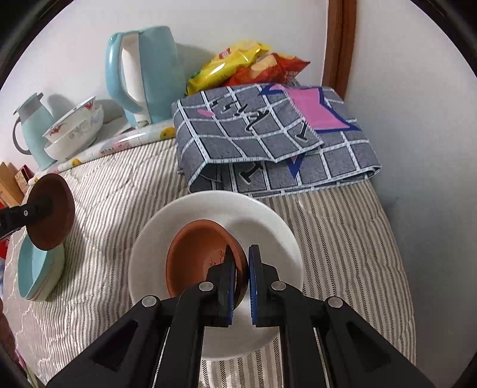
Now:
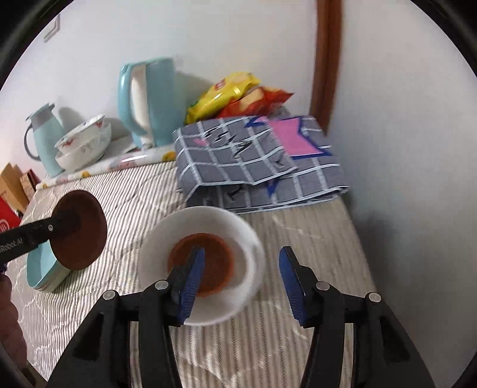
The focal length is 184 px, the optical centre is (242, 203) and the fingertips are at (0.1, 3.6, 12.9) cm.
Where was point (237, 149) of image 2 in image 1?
[250, 120]
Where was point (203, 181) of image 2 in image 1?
[211, 158]
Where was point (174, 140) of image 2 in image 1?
[173, 113]
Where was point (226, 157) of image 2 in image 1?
[237, 129]
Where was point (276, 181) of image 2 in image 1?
[300, 158]
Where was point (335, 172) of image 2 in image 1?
[366, 150]
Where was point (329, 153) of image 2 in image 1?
[357, 128]
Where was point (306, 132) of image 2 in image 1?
[329, 103]
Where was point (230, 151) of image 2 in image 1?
[242, 122]
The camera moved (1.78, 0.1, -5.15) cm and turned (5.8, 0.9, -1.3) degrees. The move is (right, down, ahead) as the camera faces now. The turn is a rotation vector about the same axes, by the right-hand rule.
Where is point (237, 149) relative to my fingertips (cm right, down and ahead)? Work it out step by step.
Same point in image 1: (250, 120)
Lens distortion: too large to triangulate
Depth by eye: about 29.0 cm
Right of the camera: about -0.8 cm
Down from the camera: about -8.7 cm
Offset = (right, down, depth) - fingertips = (-0.8, -8.7, 29.0) - (0.1, 3.6, 12.9) = (-0.9, -12.3, 16.1) cm
Between the fingers? no
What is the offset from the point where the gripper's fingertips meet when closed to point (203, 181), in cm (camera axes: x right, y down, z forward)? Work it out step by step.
Same point in image 1: (211, 158)
Lens distortion: small
With the camera's turn undone = (211, 158) rotated by (-5.8, -0.9, 1.3) degrees = (209, 177)
Shift in x = 209 - 203 = 6 px, too small to triangulate
Depth by eye: about 21.5 cm
Right of the camera = (x - centre x) * depth / focal length = (203 - 242) * 21.5 / 184 = -4.6 cm
Down from the camera = (y - centre y) * depth / focal length = (181 - 203) * 21.5 / 184 = -2.6 cm
Offset = (right, down, depth) - fingertips = (-4.6, -2.6, 21.5) - (0.1, 3.6, 12.9) = (-4.7, -6.2, 8.6) cm
Between the fingers? no
